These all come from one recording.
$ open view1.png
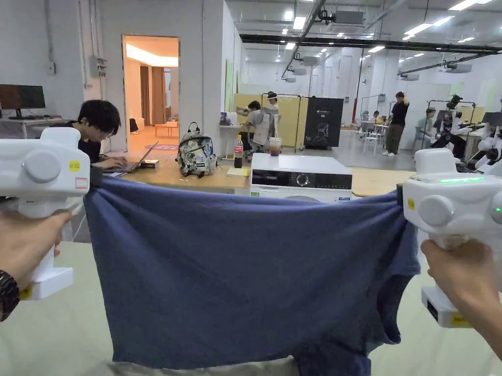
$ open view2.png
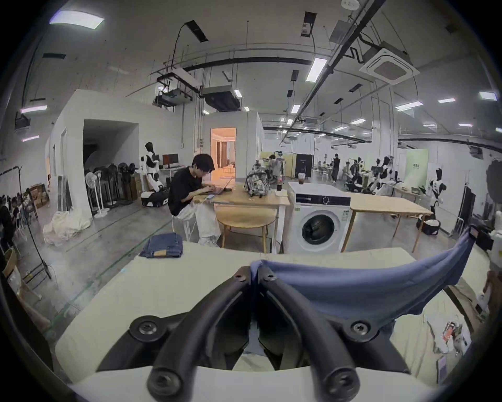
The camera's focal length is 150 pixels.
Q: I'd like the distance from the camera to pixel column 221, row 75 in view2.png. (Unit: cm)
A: About 509 centimeters
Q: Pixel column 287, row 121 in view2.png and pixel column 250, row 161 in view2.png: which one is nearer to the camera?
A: Pixel column 250, row 161 in view2.png
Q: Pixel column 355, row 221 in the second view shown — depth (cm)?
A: About 285 centimeters
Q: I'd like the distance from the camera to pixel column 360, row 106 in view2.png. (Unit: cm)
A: About 510 centimeters
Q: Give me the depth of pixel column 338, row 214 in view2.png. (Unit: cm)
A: About 129 centimeters
